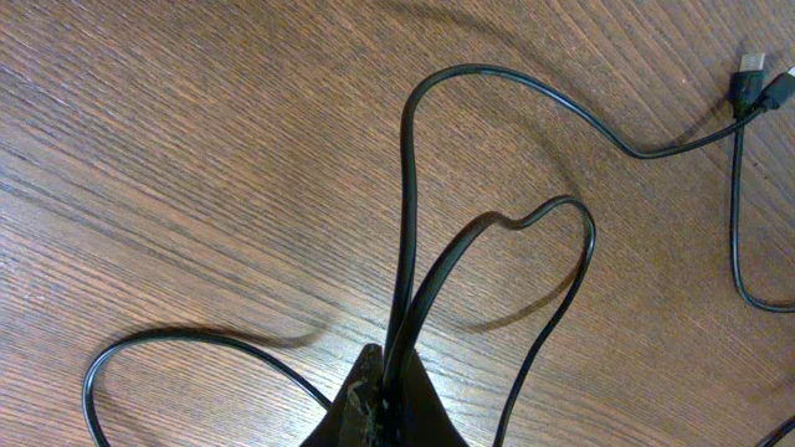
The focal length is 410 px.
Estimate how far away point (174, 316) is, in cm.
15.2
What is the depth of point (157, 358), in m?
0.155
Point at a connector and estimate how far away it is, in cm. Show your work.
Position in the image: (749, 78)
Edge pixels: (743, 116), (750, 53)
Apparent span = √((750 − 743)² + (116 − 53)²) = 63 px
Physical span ≈ 3.0 cm
Depth = focal length × physical span ÷ apparent span = 410 × 3.0 ÷ 63 = 19.5 cm
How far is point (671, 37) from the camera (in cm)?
17.8
